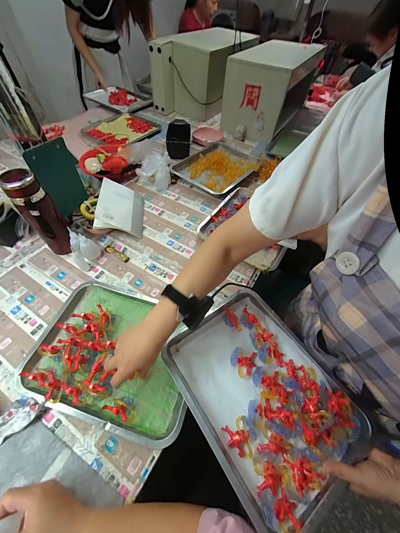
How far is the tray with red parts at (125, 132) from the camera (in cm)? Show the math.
Edge pixels: (81, 132), (160, 128)
True size: about 38.6 cm
Size in pixels = sqrt((160 - 81)^2 + (132 - 128)^2) = 79 px
Focal length: about 210 px
Depth = focal length * true size / size in pixels = 210 * 38.6 / 79 = 102.6 cm
